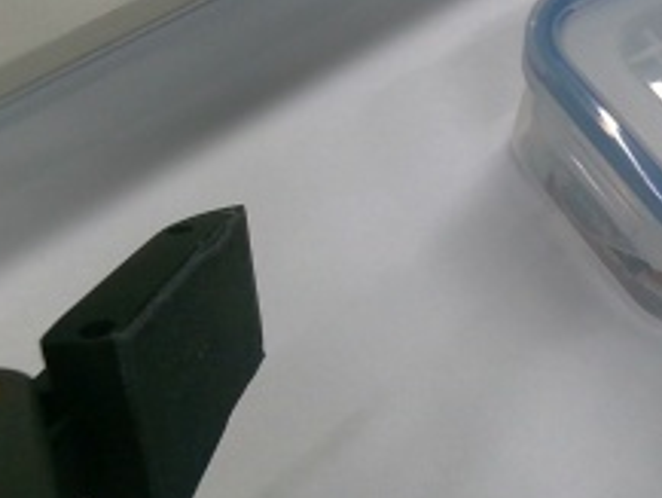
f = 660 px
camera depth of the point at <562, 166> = 6.2 inches
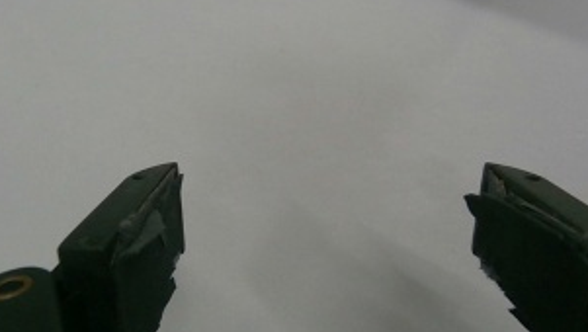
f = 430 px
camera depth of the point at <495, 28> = 7.0 inches
